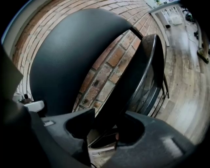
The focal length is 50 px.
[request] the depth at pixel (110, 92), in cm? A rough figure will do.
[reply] I'd say 26 centimetres.
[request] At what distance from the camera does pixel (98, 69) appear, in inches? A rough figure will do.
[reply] Roughly 8 inches.
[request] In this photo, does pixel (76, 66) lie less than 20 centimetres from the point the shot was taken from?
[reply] yes
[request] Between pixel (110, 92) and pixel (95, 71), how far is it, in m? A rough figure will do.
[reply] 0.13 metres
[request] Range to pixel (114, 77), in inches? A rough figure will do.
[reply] 10 inches, roughly.
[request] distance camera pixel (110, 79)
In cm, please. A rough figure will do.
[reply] Depth: 24 centimetres.
